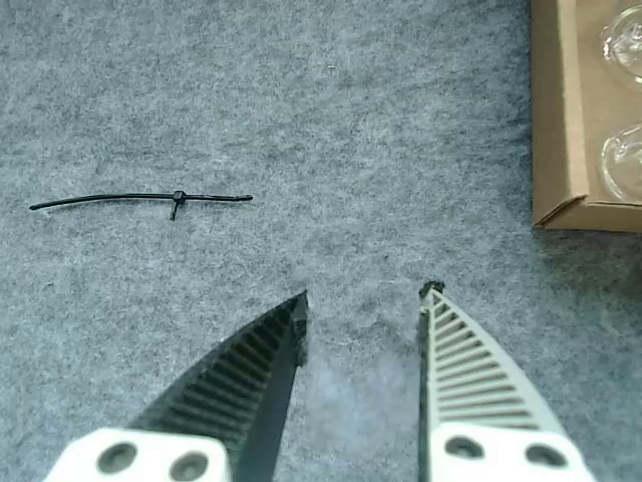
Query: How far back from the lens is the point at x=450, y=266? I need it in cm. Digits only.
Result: 18.0
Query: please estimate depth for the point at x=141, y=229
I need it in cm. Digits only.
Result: 20.8
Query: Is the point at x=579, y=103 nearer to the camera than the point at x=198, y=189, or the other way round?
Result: point at x=579, y=103
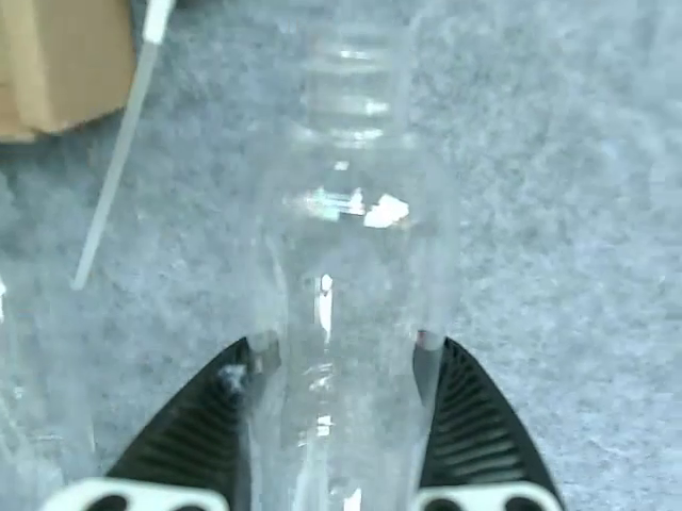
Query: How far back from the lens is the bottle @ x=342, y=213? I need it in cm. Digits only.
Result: 12.8
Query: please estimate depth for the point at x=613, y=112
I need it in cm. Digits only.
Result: 12.1
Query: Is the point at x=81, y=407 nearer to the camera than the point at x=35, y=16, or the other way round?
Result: point at x=35, y=16
